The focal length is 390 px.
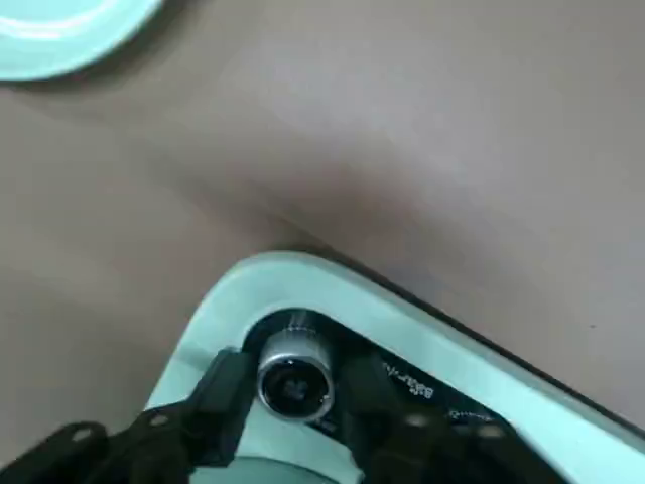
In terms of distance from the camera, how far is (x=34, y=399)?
0.244m

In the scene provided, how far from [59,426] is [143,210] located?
0.156 metres

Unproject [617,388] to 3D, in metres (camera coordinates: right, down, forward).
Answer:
(0.164, 0.080, 0.218)

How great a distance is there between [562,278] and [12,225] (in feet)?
1.001

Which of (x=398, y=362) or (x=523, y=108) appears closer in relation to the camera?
(x=398, y=362)

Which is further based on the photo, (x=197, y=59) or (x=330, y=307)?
(x=197, y=59)

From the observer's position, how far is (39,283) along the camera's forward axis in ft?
0.740

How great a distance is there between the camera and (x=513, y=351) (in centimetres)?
21.7

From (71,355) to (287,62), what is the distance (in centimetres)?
21.2

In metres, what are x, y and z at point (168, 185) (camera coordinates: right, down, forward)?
(-0.084, -0.033, 0.208)

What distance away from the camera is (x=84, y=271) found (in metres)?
0.222

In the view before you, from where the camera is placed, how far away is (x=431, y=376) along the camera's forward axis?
0.165 m

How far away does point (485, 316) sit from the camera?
21.3 cm

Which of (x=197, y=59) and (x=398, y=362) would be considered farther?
(x=197, y=59)

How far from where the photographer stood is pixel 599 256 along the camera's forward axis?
0.202m

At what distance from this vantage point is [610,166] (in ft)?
0.630

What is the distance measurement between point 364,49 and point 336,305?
0.404 ft
